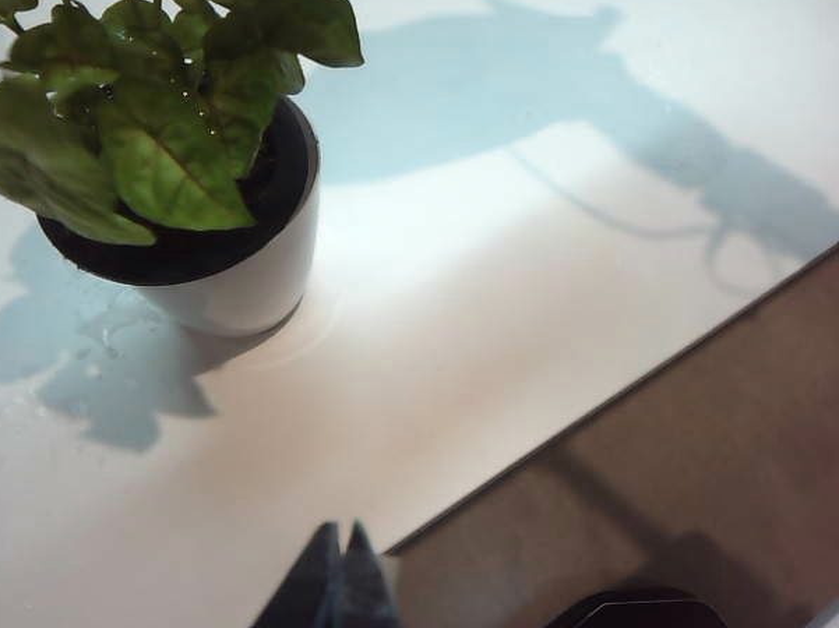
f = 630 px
gripper aim correction toward the potted plant at pixel column 183, row 168:
Left: 7.5 cm and up: 0.5 cm
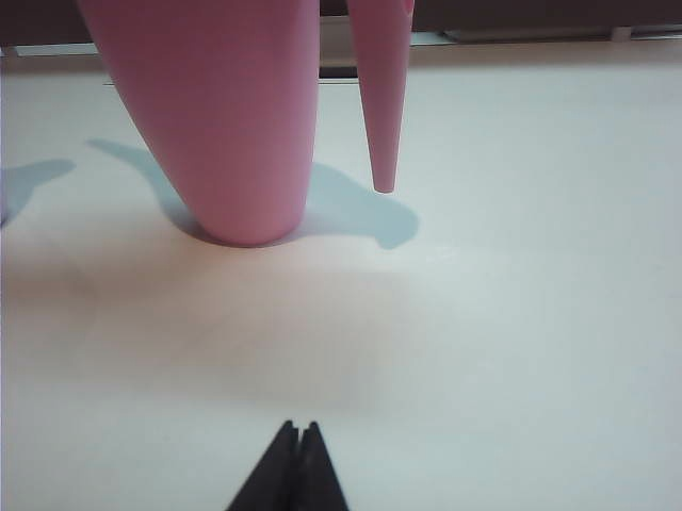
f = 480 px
gripper aim correction toward the watering can at pixel column 213, row 117:
Left: 6.1 cm and up: 1.3 cm
